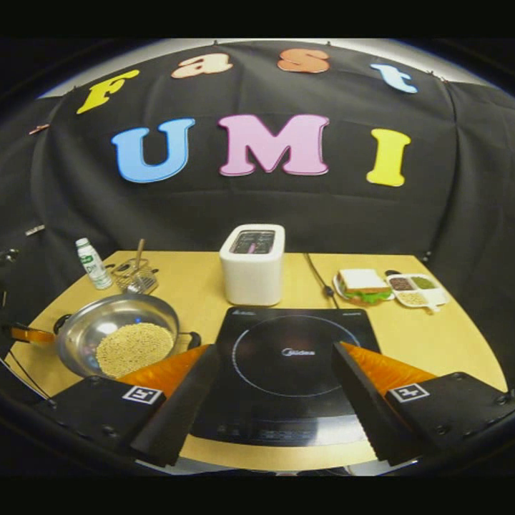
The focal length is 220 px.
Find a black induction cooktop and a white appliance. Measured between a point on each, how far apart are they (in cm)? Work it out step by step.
Black induction cooktop: pixel (275, 405), depth: about 22.9 cm
White appliance: pixel (253, 247), depth: about 44.6 cm
Difference in the image plane: about 25.8 cm
Depth difference = 44.6 - 22.9 = 21.7 cm
Total distance = sqrt(difference in the image plane^2 + depth difference^2) = sqrt(25.8^2 + 21.7^2) = 33.7 cm
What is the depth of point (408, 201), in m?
0.72
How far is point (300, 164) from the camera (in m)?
0.68
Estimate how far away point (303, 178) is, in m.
0.72
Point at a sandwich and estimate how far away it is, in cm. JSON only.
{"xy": [364, 288], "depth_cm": 46.5}
